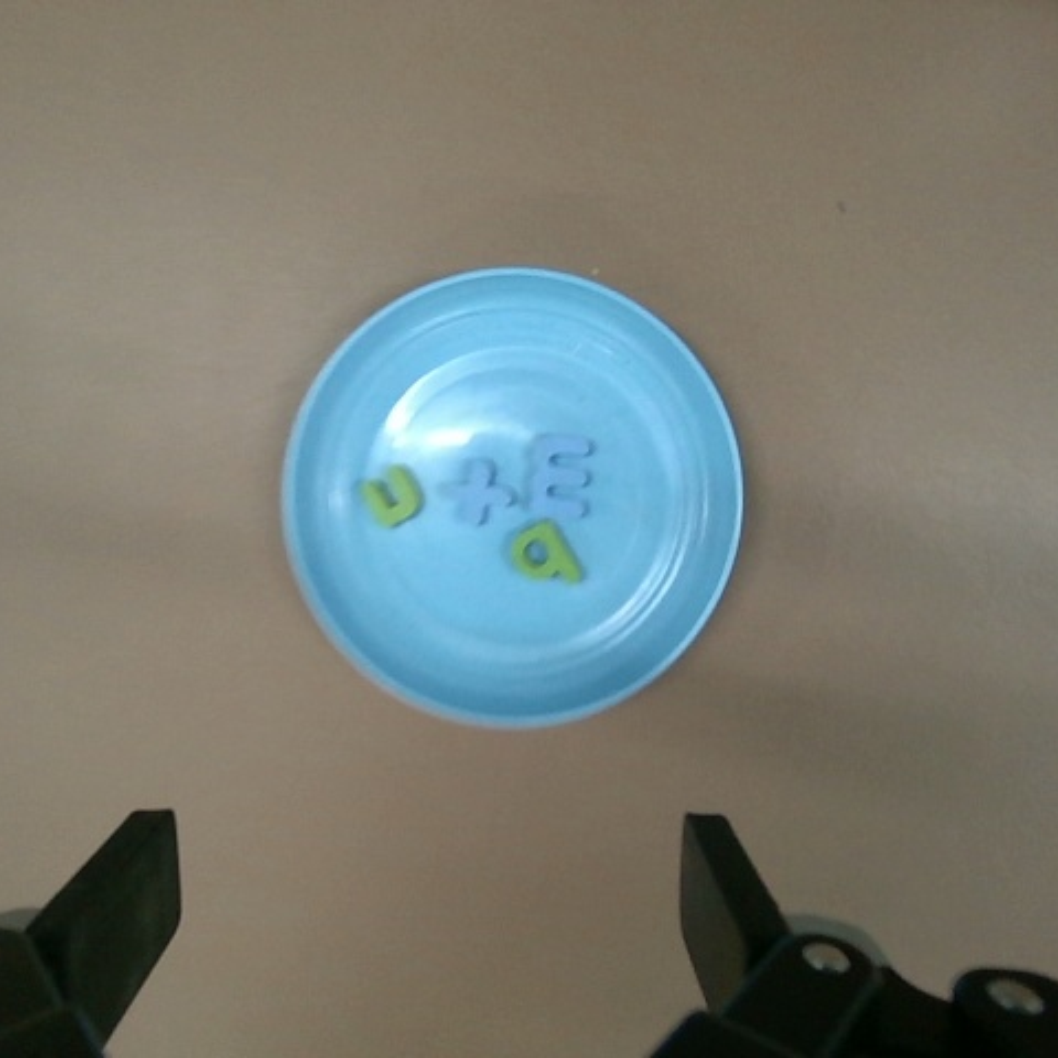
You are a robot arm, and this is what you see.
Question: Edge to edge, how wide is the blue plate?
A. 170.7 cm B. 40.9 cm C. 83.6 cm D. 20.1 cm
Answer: D

